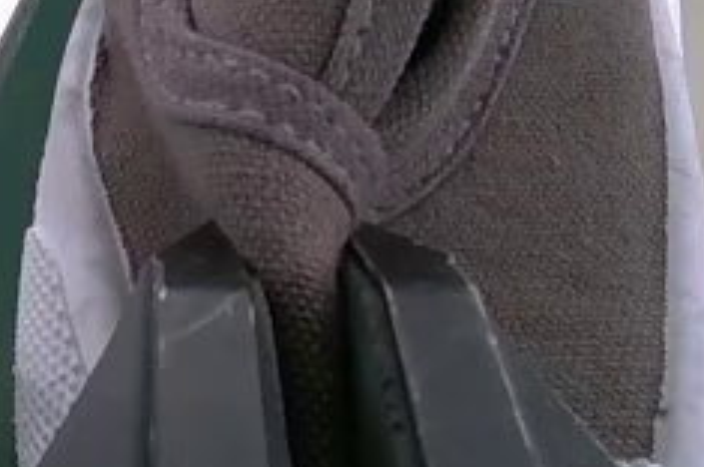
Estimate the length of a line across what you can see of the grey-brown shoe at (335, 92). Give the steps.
Real size: about 6.6 cm
Endpoints: (61, 92), (684, 92)
Size in pixels = 684 - 61 = 623 px
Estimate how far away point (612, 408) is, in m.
0.10
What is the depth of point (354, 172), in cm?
9.9
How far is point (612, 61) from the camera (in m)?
0.11
